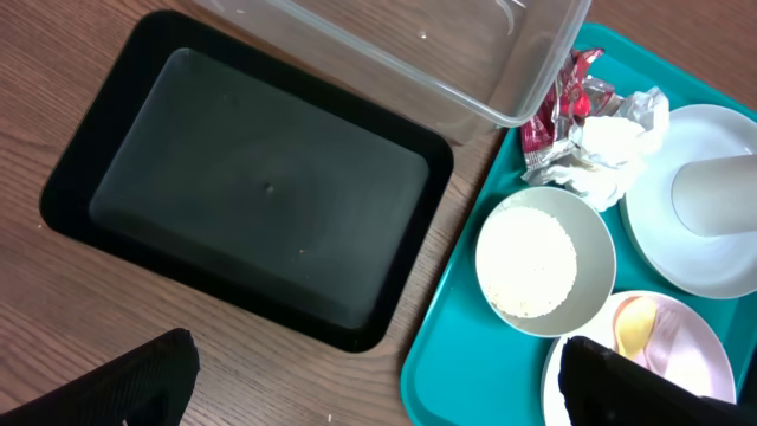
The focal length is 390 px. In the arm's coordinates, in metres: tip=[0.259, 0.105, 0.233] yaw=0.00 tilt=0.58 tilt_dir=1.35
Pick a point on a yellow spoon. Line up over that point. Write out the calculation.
Yellow spoon: at (634, 317)
Where the gripper would land: (338, 283)
Gap right in the picture ≈ 0.271 m
Gap up in the picture ≈ -0.030 m
Picture right, in the arm's axes = (cos(yaw), sin(yaw)) = (cos(0.00), sin(0.00)) = (1.000, 0.000)
Picture up, in the arm's axes = (-sin(yaw), cos(yaw)) = (0.000, 1.000)
Move = gap right × picture right + gap up × picture up = 0.271 × (1.000, 0.000) + (-0.030) × (0.000, 1.000) = (0.271, -0.030) m
New position = tip + move = (0.259, 0.105) + (0.271, -0.030) = (0.530, 0.075) m
Distance to move = √(0.271² + (-0.030)²) = 0.273 m
Already lined up (within 0.02 m)? 0.273 ≥ 0.02, so no
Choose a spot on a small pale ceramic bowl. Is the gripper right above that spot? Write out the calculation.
Small pale ceramic bowl: at (548, 199)
Where the gripper would land: (338, 283)
Gap right in the picture ≈ 0.175 m
Gap up in the picture ≈ 0.074 m
Picture right, in the arm's axes = (cos(yaw), sin(yaw)) = (cos(0.00), sin(0.00)) = (1.000, 0.000)
Picture up, in the arm's axes = (-sin(yaw), cos(yaw)) = (0.000, 1.000)
Move = gap right × picture right + gap up × picture up = 0.175 × (1.000, 0.000) + 0.074 × (0.000, 1.000) = (0.175, 0.074) m
New position = tip + move = (0.259, 0.105) + (0.175, 0.074) = (0.434, 0.179) m
Distance to move = √(0.175² + 0.074²) = 0.190 m
Lined up (within 0.02 m)? 0.190 ≥ 0.02, so no
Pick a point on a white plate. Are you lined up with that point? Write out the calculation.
White plate: at (700, 372)
Where the gripper would land: (338, 283)
Gap right in the picture ≈ 0.336 m
Gap up in the picture ≈ -0.080 m
Picture right, in the arm's axes = (cos(yaw), sin(yaw)) = (cos(0.00), sin(0.00)) = (1.000, 0.000)
Picture up, in the arm's axes = (-sin(yaw), cos(yaw)) = (0.000, 1.000)
Move = gap right × picture right + gap up × picture up = 0.336 × (1.000, 0.000) + (-0.080) × (0.000, 1.000) = (0.336, -0.080) m
New position = tip + move = (0.259, 0.105) + (0.336, -0.080) = (0.595, 0.025) m
Distance to move = √(0.336² + (-0.080)²) = 0.345 m
Lined up (within 0.02 m)? 0.345 ≥ 0.02, so no
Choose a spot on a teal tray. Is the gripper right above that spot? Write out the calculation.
Teal tray: at (474, 365)
Where the gripper would land: (338, 283)
Gap right in the picture ≈ 0.121 m
Gap up in the picture ≈ -0.071 m
Picture right, in the arm's axes = (cos(yaw), sin(yaw)) = (cos(0.00), sin(0.00)) = (1.000, 0.000)
Picture up, in the arm's axes = (-sin(yaw), cos(yaw)) = (0.000, 1.000)
Move = gap right × picture right + gap up × picture up = 0.121 × (1.000, 0.000) + (-0.071) × (0.000, 1.000) = (0.121, -0.071) m
New position = tip + move = (0.259, 0.105) + (0.121, -0.071) = (0.380, 0.034) m
Distance to move = √(0.121² + (-0.071)²) = 0.140 m
Lined up (within 0.02 m)? 0.140 ≥ 0.02, so no
